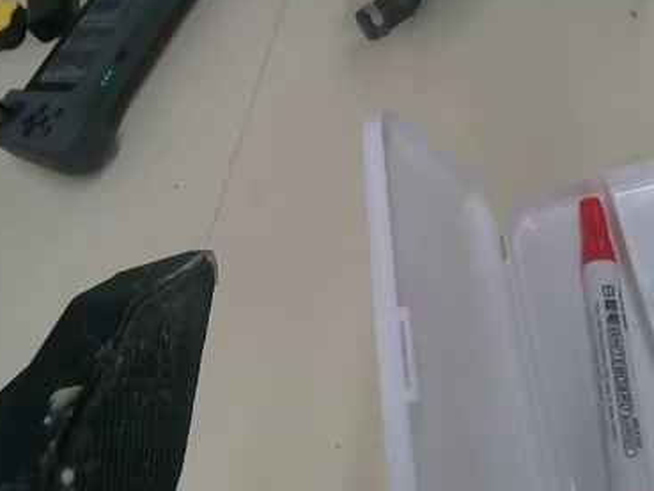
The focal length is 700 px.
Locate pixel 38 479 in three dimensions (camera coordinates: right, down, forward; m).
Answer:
(-0.023, 0.019, 0.060)

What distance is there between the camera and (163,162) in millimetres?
452

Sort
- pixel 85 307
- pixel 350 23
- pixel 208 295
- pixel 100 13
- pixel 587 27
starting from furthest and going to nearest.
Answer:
pixel 100 13
pixel 350 23
pixel 587 27
pixel 208 295
pixel 85 307

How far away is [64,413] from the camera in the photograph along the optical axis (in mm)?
65

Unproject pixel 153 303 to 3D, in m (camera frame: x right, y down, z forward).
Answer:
(-0.019, 0.006, 0.080)

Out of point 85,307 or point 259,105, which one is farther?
point 259,105

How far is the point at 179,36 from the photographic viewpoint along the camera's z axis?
514 mm

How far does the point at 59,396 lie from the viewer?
0.218 ft

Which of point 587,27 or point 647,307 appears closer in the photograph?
point 647,307

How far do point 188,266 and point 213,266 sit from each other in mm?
11

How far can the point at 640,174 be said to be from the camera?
29.6cm

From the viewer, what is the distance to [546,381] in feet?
0.898

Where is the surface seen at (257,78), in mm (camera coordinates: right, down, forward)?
(-44, -107, 450)

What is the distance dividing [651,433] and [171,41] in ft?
1.362

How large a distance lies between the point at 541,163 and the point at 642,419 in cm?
13.0

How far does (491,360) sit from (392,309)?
0.087 m

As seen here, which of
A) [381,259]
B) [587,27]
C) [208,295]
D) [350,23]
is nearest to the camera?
[208,295]

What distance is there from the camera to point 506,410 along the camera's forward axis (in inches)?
10.28

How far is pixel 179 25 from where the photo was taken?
521 millimetres

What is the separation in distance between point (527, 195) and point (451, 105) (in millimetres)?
79

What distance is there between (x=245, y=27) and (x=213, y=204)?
145 millimetres

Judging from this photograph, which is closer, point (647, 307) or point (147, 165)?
point (647, 307)

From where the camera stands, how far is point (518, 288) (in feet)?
0.970
